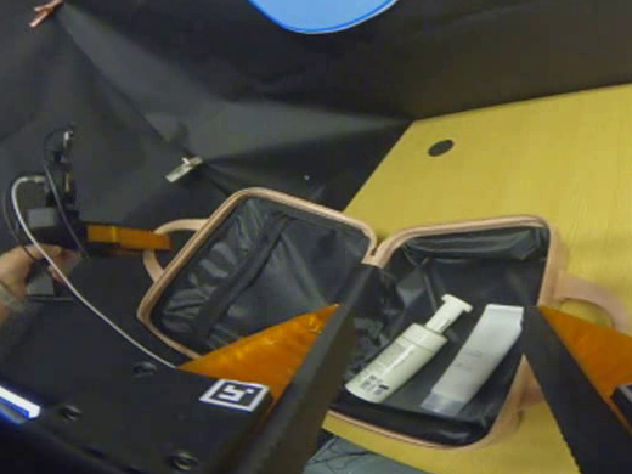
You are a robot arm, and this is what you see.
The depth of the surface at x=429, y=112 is 69.0 cm.
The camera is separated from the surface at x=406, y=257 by 42.3 cm.
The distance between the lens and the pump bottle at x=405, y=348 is 32.6 cm.
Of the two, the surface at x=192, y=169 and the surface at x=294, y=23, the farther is the surface at x=192, y=169.
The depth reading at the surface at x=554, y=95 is 50.2 cm.
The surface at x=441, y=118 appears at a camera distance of 69.3 cm.
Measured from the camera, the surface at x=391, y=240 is 42.6 cm away.
